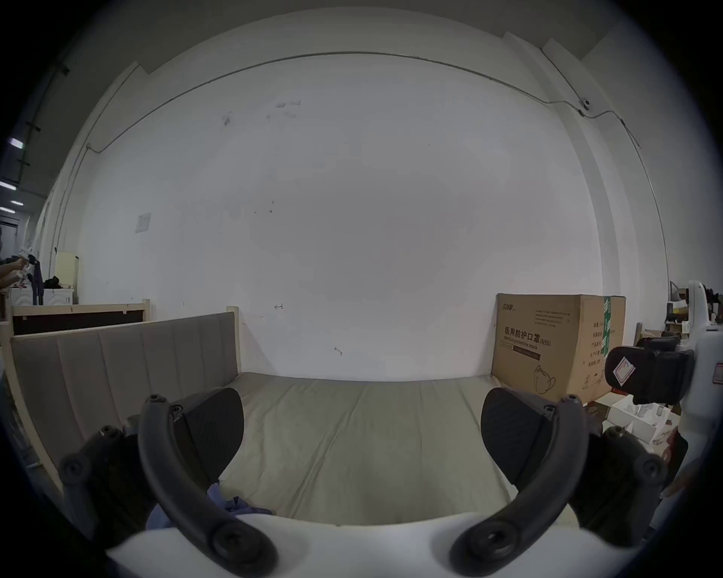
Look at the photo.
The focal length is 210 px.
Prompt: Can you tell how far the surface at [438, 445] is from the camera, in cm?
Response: 52.7 centimeters

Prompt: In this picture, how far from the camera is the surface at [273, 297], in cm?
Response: 110.6 centimeters

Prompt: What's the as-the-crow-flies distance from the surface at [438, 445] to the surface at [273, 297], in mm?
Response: 1028 millimeters

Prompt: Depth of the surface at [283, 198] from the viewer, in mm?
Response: 1119 millimeters

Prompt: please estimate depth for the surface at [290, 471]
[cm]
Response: 40.2 centimeters

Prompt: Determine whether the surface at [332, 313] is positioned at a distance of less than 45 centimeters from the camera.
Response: no

